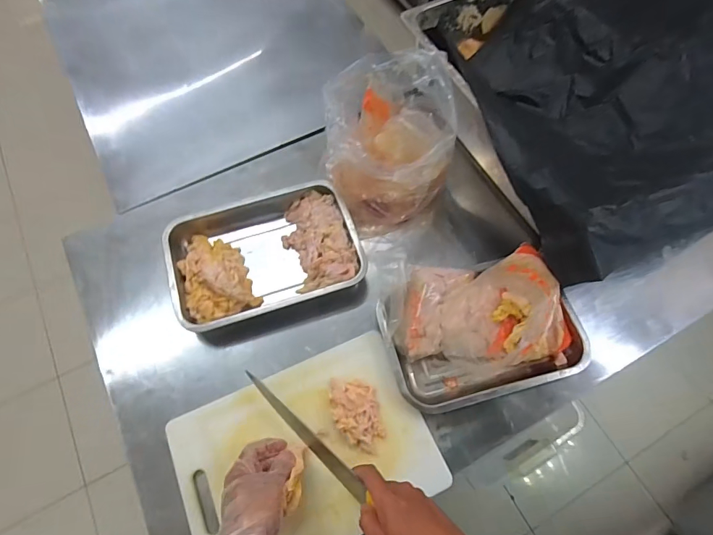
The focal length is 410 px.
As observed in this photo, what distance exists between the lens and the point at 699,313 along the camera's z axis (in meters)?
0.702

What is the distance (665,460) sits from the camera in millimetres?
1350

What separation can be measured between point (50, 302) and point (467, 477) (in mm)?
1675

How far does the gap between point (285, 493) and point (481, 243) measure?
57.6cm

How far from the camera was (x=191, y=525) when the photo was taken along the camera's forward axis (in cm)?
53.7

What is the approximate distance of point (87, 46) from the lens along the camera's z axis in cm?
87.9

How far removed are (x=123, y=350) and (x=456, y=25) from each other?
87.4 centimetres

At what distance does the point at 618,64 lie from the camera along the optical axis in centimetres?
73.3

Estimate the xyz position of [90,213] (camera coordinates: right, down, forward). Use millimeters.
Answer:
(-1172, -237, 1793)

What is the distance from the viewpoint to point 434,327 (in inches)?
24.44

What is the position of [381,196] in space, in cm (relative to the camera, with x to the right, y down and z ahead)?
(4.4, -12.2, 70.9)

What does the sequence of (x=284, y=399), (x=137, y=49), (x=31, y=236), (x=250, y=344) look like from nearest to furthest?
(x=284, y=399) → (x=250, y=344) → (x=137, y=49) → (x=31, y=236)

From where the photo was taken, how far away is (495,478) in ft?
4.277

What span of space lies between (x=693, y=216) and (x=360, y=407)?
582 millimetres

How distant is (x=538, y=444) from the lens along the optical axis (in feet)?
3.540

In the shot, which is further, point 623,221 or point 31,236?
point 31,236

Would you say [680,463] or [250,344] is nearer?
[250,344]

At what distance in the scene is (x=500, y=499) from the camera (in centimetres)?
128.1

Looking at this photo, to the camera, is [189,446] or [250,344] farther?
[250,344]

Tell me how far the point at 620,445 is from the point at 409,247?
1.187m

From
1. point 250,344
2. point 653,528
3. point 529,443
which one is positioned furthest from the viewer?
point 653,528

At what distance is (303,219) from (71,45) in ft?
2.134

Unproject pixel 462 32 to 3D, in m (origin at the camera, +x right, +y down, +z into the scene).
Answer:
(0.222, -0.492, 0.872)
